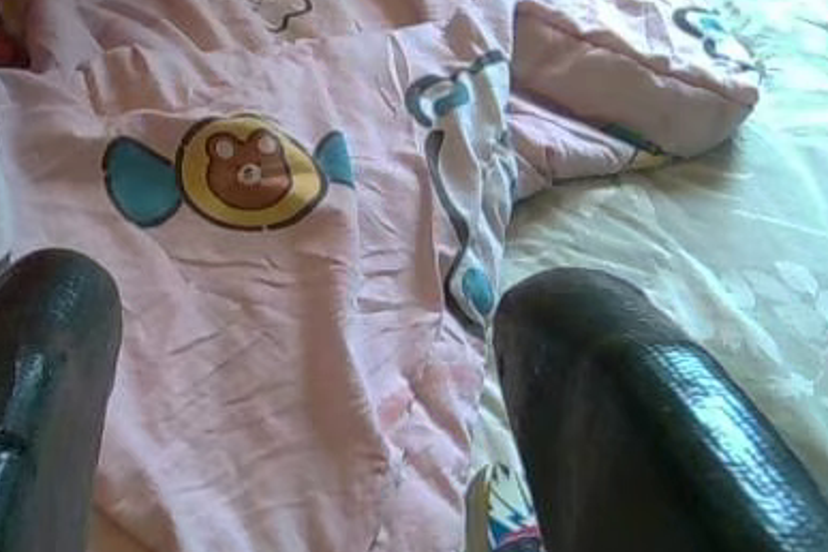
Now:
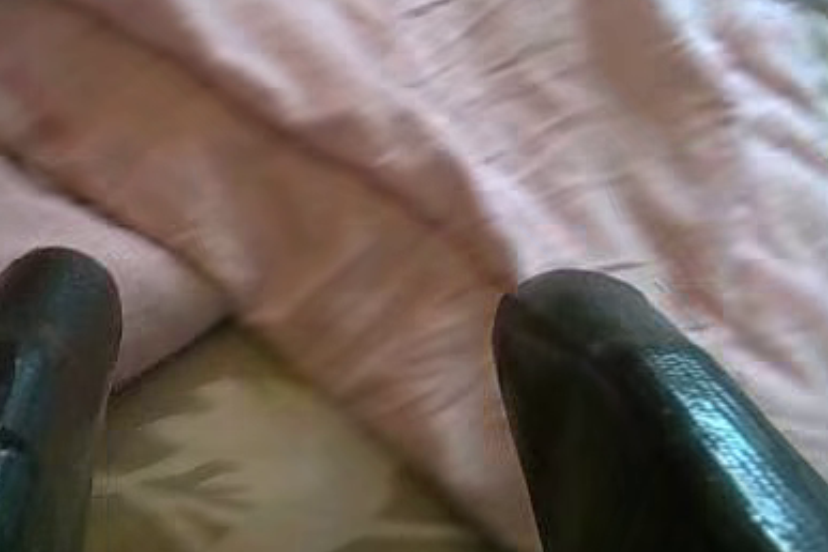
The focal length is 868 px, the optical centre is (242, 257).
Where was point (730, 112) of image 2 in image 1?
[388, 457]
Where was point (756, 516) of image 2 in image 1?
on the gripper
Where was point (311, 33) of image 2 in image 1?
hidden
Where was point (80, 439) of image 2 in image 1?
on the gripper
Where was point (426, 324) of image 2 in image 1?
out of view
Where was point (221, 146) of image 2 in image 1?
hidden
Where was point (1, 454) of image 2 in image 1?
on the gripper
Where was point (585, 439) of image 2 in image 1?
on the gripper
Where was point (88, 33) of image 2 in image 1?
out of view
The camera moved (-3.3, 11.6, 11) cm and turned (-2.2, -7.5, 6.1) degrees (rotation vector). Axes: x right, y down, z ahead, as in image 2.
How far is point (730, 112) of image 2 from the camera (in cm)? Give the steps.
In image 1: (388, 457)
Lens distortion: small
Corrected for the turn = (388, 457) rotated by (2.2, 7.5, -6.1) degrees = (526, 405)
Parallax in y = 405 - 112 = 293 px
Pixels from centre = 405 - 257 = 148 px
Depth = (focal length * move down - pixels from centre * move ahead) / parallax = (868 * 11.6 - 148 * 11) / 293 = (10068.8 - 1628) / 293 = 8440.8 / 293 = 28.8 cm
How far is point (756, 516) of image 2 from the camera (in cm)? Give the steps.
In image 1: it moves with the camera, so can't triangulate
Estimated depth ≈ 5.8 cm
